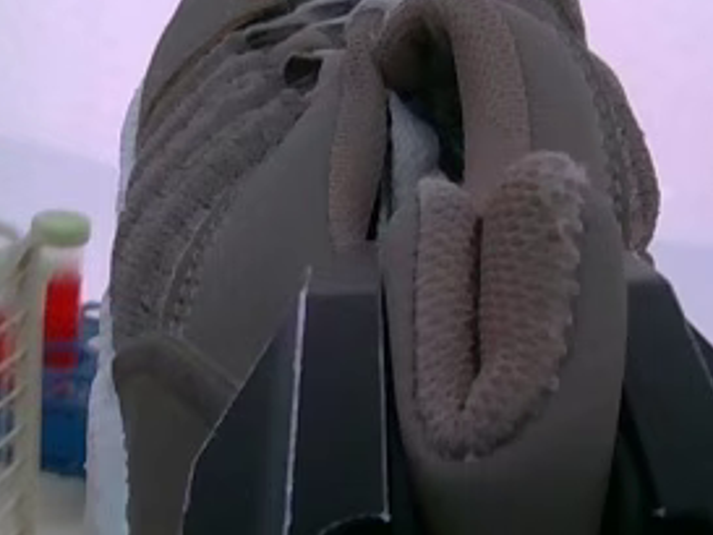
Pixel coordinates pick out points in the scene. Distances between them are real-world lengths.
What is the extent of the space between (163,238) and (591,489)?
0.240 ft

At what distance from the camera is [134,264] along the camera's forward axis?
0.13 meters

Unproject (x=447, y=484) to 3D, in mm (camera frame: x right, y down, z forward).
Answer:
(6, 13, 64)

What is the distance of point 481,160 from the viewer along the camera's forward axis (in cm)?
8.4

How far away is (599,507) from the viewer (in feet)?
0.21

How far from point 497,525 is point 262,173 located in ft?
0.20

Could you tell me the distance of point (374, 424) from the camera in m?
0.07

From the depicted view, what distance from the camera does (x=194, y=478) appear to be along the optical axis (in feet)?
0.21

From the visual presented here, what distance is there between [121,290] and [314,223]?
0.115 feet

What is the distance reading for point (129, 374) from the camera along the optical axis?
11.3cm

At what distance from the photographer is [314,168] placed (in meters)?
0.11

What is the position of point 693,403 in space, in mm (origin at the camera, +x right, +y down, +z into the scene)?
(22, 9, 67)

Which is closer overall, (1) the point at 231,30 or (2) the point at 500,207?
(2) the point at 500,207

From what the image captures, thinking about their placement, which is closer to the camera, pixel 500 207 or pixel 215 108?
pixel 500 207

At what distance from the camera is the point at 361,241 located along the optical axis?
9.7cm

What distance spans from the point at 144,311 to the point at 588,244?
0.205 feet

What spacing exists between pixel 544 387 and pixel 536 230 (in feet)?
0.04

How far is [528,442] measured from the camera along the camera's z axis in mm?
64

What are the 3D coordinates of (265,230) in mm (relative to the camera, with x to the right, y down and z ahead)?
(-10, -4, 106)
